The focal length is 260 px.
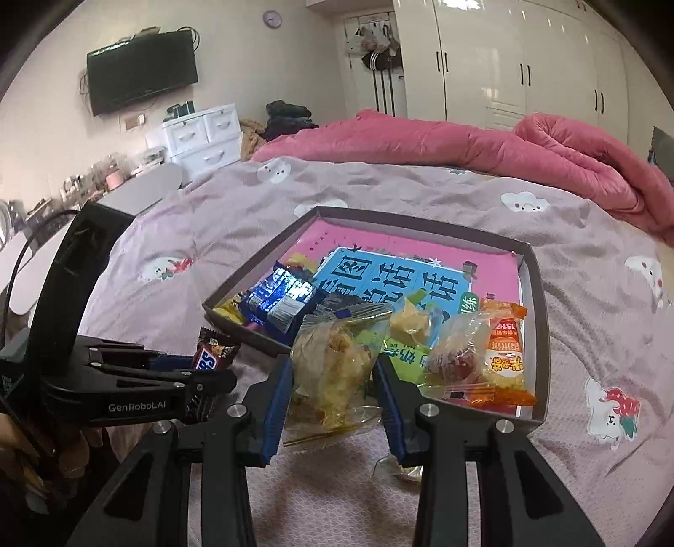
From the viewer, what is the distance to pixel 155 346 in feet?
0.749

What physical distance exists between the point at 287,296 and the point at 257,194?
1.238ft

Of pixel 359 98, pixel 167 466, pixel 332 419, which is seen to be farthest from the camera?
pixel 359 98

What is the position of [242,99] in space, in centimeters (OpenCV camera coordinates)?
(-76.6, -163.5, 161.2)

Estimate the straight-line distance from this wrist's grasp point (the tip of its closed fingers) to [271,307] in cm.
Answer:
10.6

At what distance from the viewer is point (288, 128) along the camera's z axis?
1757 millimetres

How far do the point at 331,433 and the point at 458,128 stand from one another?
78.5cm

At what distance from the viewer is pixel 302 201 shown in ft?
1.463

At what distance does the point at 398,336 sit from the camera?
0.631 ft

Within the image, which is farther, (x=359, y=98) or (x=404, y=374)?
(x=359, y=98)

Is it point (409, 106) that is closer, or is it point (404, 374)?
point (404, 374)

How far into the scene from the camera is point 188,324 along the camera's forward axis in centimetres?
24.3

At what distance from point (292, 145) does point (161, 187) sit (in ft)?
2.927

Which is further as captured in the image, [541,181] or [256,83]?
[256,83]

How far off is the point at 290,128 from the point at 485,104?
5.897 ft

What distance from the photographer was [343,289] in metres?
0.269

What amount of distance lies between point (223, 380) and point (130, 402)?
0.089 meters

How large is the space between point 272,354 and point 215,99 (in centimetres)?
214.4

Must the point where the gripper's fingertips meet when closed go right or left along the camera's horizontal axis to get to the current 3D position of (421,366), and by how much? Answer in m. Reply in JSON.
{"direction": "right", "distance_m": 0.060}

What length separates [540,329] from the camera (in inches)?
6.70

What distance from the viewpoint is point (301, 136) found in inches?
31.04

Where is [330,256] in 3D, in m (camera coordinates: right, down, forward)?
(-0.004, -0.047, 0.318)

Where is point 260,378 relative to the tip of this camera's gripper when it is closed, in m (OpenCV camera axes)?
(-0.063, 0.034, 0.073)

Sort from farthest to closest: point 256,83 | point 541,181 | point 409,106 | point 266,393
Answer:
point 409,106
point 256,83
point 541,181
point 266,393

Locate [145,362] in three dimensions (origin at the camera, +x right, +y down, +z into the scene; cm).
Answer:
(-14.9, 5.4, 15.9)

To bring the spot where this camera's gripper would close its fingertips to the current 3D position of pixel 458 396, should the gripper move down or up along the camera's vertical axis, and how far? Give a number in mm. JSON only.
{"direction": "down", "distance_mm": 27}

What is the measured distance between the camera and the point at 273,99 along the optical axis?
6.134ft
